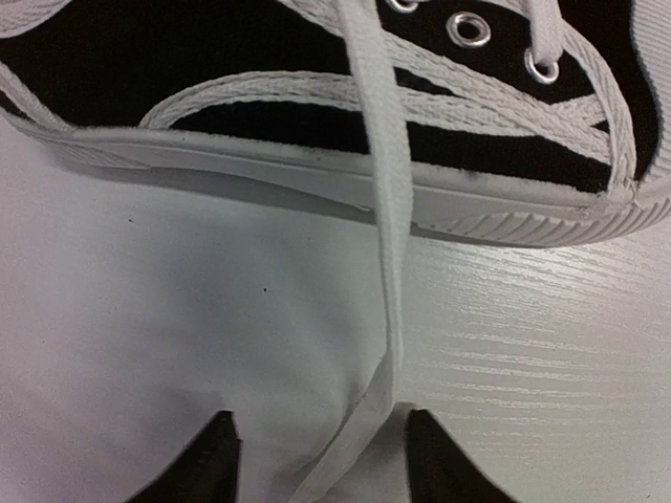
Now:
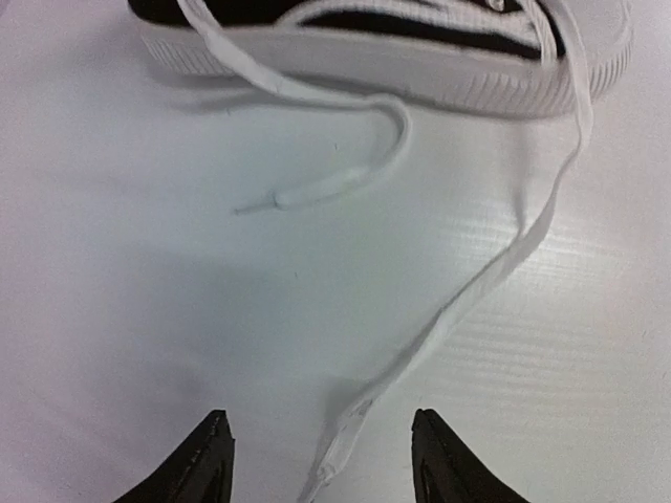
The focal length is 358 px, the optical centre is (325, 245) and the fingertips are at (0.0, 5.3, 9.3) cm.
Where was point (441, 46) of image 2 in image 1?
[433, 172]
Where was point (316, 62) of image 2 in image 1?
[220, 167]
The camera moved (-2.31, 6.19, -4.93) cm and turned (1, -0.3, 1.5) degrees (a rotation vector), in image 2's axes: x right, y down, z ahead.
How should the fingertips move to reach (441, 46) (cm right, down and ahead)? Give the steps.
Same point in image 1: (433, 172)
Lens distortion: too large to triangulate
Estimated depth: about 12.0 cm
Right of the camera: about 4.5 cm
Down from the camera: about -7.8 cm
From the fingertips = (right, down, depth) - fingertips = (4.5, -7.8, 12.0) - (0.0, 5.3, 9.3) = (4.5, -13.1, 2.7) cm
Between the fingers? no
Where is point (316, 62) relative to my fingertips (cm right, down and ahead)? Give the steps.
Same point in image 1: (220, 167)
Lens distortion: too large to triangulate
Estimated depth: about 14.4 cm
Right of the camera: about -0.4 cm
Down from the camera: about -8.1 cm
From the fingertips = (right, down, depth) - fingertips = (-0.4, -8.1, 14.4) - (0.0, 5.3, 9.3) = (-0.4, -13.4, 5.1) cm
Between the fingers? no
